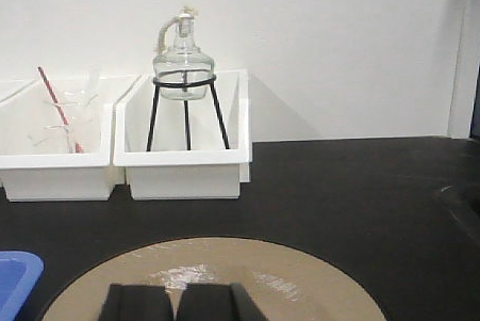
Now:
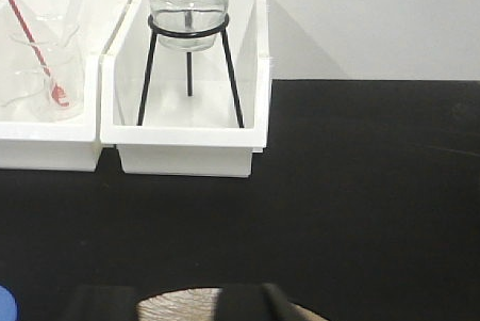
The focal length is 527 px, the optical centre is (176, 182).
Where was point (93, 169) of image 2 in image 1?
[107, 197]
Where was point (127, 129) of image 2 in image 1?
[135, 154]
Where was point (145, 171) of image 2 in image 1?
[151, 196]
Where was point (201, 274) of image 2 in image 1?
hidden
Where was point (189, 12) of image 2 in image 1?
[185, 72]
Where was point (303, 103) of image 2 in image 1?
[285, 155]
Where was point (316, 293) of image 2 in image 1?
hidden
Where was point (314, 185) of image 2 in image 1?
[294, 201]
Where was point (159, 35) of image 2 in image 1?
[161, 88]
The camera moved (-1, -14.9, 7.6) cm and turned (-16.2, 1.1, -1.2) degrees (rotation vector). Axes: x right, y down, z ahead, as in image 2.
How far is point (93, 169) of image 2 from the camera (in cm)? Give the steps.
Same point in image 1: (107, 197)
Lens distortion: small
Without the rotation = (107, 197) rotated by (16.2, -1.1, 1.2) degrees = (95, 43)
Parallax in y = 43 − 169 = -126 px
Pixels from centre = 43 − 182 = -139 px
Depth = (focal length × move down − pixels from centre × move ahead) / parallax = (527 × (-14.9) − (-139) × 7.6) / (-126) = (-7852.3 − (-1056.4)) / (-126) = -6795.9 / (-126) = 53.9 cm
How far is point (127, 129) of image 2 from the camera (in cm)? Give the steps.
Same point in image 1: (135, 154)
Lens distortion: small
Without the rotation = (135, 154) rotated by (16.2, -1.1, 1.2) degrees = (124, -3)
Parallax in y = -3 − 129 = -132 px
Pixels from centre = -3 − 182 = -185 px
Depth = (focal length × move down − pixels from centre × move ahead) / parallax = (527 × (-14.9) − (-185) × 7.6) / (-132) = (-7852.3 − (-1406)) / (-132) = -6446.3 / (-132) = 48.8 cm
